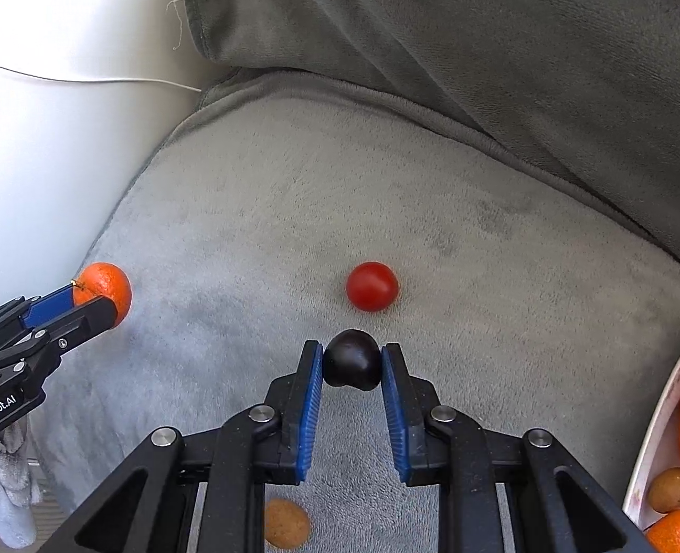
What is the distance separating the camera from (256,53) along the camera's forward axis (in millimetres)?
213

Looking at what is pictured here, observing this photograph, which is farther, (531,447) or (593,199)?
(593,199)

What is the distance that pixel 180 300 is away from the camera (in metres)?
0.198

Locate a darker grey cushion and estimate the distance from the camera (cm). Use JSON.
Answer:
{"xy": [503, 18], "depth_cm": 9.5}

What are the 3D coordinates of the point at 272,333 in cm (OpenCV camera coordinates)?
(-3.7, 3.2, 17.4)

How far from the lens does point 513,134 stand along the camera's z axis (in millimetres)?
162

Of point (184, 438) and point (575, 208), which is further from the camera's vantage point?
point (575, 208)

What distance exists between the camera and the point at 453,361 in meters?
0.144

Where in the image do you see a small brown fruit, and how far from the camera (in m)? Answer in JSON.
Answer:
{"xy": [286, 523], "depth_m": 0.116}

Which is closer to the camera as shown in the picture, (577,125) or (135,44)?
(577,125)

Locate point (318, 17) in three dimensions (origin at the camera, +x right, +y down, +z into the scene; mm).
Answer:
(-16, -175, 167)

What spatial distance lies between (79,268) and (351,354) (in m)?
0.304

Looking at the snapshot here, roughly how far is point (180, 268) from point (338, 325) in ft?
0.406

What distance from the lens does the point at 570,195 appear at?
16.1cm

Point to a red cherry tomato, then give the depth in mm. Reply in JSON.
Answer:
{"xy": [372, 287], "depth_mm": 152}

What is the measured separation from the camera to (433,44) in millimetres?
135

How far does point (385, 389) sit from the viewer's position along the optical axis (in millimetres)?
104

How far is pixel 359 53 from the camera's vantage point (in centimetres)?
18.2

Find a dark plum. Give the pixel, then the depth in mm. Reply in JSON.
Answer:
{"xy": [351, 360], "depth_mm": 119}

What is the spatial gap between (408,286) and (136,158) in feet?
0.956

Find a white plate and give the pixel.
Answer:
(661, 411)

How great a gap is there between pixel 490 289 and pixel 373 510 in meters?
0.125

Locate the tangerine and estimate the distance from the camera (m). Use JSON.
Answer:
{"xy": [107, 289], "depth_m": 0.149}
